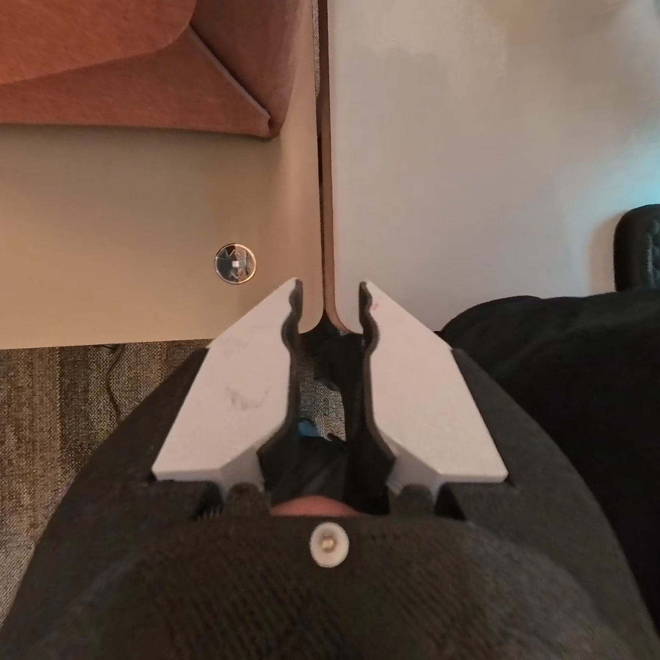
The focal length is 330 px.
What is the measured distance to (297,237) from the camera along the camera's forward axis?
0.294 m

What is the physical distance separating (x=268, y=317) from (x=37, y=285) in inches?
9.65

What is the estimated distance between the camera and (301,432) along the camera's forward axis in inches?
38.60

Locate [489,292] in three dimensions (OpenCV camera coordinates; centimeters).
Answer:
(14.8, -3.6, 30.2)

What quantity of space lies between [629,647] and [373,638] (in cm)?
3.4

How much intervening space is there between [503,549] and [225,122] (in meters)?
0.285

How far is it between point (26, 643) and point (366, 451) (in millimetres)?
60

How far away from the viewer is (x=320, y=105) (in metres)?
0.298

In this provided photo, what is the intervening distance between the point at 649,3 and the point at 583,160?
0.210 meters

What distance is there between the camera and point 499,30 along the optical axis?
11.71 inches

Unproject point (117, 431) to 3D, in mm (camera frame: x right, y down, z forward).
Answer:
(-46, 22, 73)

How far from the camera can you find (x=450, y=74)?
28.6 cm

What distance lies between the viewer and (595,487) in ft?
0.520

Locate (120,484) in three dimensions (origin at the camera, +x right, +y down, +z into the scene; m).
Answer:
(-0.039, 0.029, 0.063)

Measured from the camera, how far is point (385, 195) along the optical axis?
27.5 centimetres

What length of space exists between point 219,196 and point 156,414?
249 millimetres

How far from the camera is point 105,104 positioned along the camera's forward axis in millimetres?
202

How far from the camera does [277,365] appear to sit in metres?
0.090
